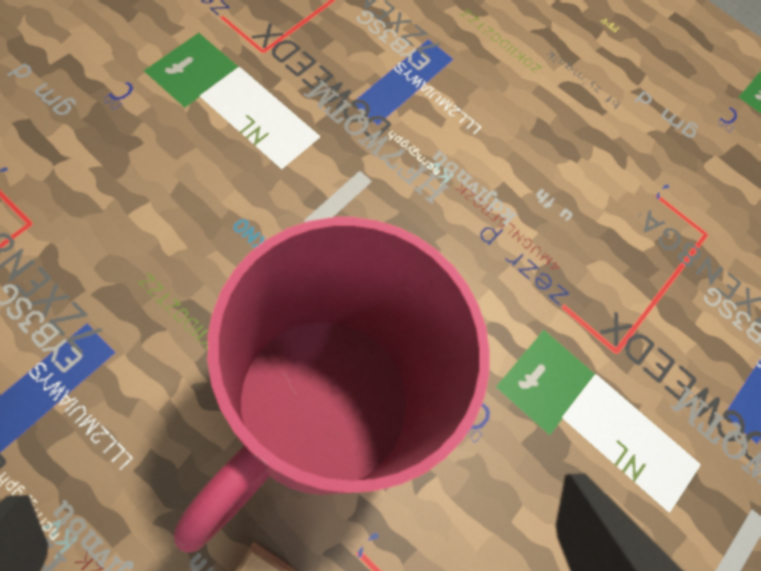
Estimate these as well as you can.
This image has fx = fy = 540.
How far do I need to slide sideways to line up with the mug? [cm]
That's 1.1 centimeters right.
Which side would I find point [157, 487] on relative to my fingers, left or right?
It's left for point [157, 487].
Given the gripper's current pointing direction, how far ahead of the fingertips is the mug? [cm]
14.3 centimeters forward.
